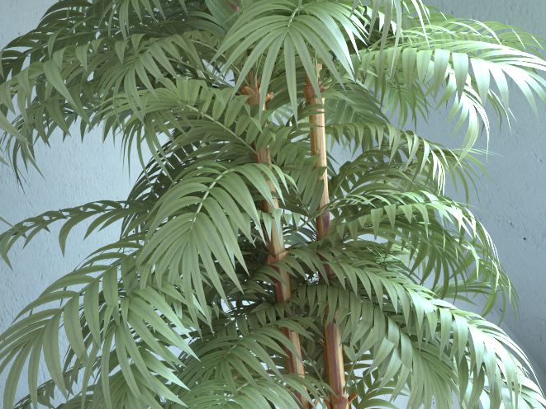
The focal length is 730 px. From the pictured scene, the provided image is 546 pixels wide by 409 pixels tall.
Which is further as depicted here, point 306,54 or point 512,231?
point 512,231

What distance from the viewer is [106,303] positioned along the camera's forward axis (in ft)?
2.82

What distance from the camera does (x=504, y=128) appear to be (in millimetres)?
2064

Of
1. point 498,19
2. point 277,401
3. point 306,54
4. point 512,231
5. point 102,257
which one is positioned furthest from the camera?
point 512,231

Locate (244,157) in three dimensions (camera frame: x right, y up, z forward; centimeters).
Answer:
(-4, 7, 113)

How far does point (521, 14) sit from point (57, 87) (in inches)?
49.5

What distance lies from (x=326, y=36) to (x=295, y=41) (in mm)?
35

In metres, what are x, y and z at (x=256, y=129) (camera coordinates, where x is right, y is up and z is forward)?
(-0.02, 0.11, 1.07)

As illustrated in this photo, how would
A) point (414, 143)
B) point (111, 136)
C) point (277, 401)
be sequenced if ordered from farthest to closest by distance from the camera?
1. point (111, 136)
2. point (414, 143)
3. point (277, 401)

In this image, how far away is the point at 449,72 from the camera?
0.99m

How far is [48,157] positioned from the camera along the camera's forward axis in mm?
2060

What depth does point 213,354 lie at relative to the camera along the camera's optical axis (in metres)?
1.00

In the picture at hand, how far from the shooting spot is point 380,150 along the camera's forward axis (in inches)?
49.8

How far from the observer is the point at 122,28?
104cm

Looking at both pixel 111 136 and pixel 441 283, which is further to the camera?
pixel 441 283

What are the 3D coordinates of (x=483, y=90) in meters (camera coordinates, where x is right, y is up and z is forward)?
(0.23, 0.12, 0.77)

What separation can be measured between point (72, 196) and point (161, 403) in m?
1.05

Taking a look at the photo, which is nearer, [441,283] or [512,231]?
[512,231]

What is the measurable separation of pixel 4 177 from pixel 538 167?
1490 mm

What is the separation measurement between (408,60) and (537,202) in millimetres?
1489

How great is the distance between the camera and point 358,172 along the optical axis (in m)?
1.30

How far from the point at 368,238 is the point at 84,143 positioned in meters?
1.03

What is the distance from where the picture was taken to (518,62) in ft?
2.68
